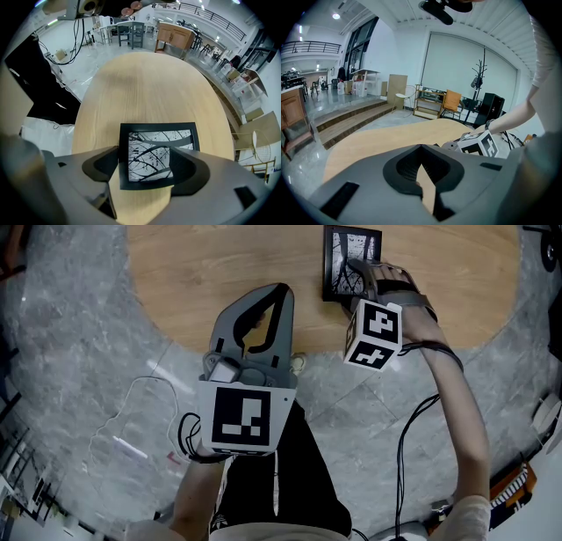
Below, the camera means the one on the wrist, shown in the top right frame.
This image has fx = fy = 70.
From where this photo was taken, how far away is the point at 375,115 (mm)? I'd say 1199 millimetres.
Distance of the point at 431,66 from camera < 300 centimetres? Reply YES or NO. YES
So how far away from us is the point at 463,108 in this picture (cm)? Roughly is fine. 142 centimetres.
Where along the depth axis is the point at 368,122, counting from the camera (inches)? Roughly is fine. Estimated at 41 inches.
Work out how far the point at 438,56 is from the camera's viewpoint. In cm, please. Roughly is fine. It's roughly 157 centimetres from the lens.
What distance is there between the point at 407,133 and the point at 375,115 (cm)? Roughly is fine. I'd say 117 centimetres.
